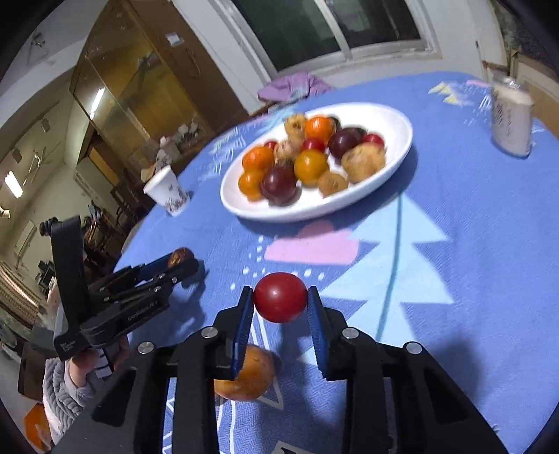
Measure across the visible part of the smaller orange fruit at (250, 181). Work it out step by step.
True size: about 3.7 cm
Opposite edges: (249, 200), (252, 169)
Size in the image = sqrt((252 - 249)^2 + (200 - 169)^2) = 31 px
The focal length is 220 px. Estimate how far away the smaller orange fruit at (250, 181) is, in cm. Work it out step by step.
Depth = focal length * true size / size in the image = 220 * 3.7 / 31 = 26.3 cm
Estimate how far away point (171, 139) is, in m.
1.183
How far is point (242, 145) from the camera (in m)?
0.479
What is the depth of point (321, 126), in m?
0.253
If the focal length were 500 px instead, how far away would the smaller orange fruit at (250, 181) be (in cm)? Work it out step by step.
Depth = focal length * true size / size in the image = 500 * 3.7 / 31 = 59.7 cm
